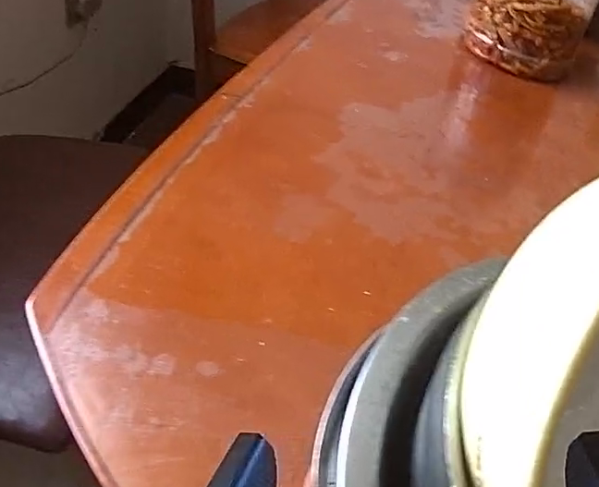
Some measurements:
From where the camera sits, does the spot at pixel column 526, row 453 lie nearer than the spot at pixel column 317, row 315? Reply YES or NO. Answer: YES
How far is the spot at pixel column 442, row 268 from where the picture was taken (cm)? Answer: 26 cm
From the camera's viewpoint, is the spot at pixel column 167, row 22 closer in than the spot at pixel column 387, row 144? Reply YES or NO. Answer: NO
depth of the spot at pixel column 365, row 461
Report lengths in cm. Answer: 11 cm
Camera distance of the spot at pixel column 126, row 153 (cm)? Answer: 78 cm
